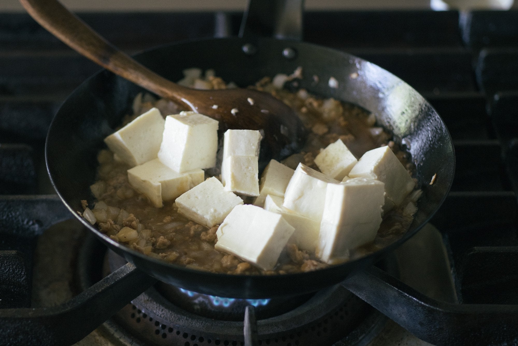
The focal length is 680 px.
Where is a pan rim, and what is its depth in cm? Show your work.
Pixel: (175, 267)
Edge pixels: (47, 164), (448, 192)
Size in the image = √((448 − 47)² + (192 − 164)²) = 402 px
Physical size ≈ 23.0 cm
Depth = focal length × physical size / size in the image = 680 × 23.0 / 402 = 38.9 cm
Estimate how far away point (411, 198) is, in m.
0.470
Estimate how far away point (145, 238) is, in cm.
44.0
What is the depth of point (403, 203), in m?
0.470
